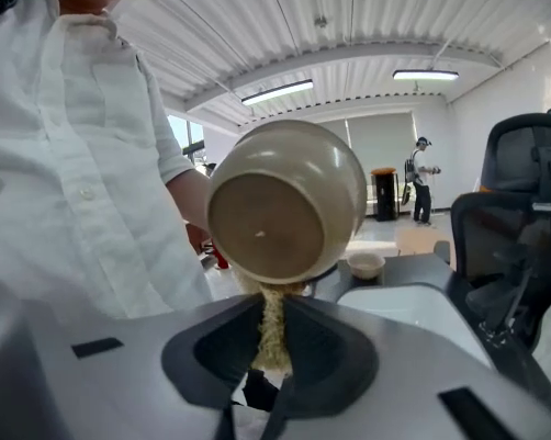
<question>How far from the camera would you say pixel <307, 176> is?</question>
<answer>~65 mm</answer>
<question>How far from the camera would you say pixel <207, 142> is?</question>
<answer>~4131 mm</answer>
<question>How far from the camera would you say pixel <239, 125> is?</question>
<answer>~3915 mm</answer>
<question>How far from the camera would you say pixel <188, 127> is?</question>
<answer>~4082 mm</answer>
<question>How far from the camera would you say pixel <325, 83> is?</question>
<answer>~2411 mm</answer>
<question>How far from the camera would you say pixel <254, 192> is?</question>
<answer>~70 mm</answer>
